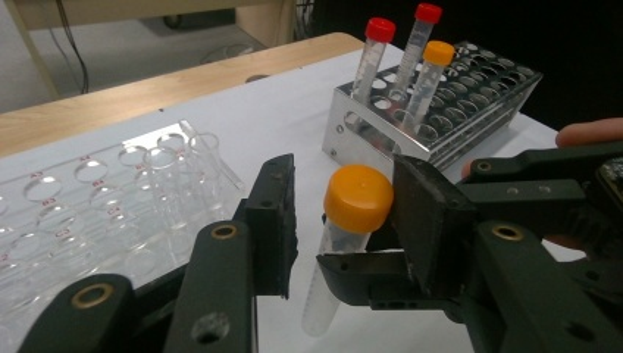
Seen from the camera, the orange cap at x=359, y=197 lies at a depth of 10.2 centimetres.
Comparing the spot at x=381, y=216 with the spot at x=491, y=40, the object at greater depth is the spot at x=491, y=40.
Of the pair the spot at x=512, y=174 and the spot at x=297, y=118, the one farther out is the spot at x=297, y=118.
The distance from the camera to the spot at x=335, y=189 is 10.5 centimetres.
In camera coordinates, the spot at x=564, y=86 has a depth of 81.3 centimetres.
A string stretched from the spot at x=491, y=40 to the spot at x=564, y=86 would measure 22.9 centimetres.
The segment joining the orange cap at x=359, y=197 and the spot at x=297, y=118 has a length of 27.7 centimetres.
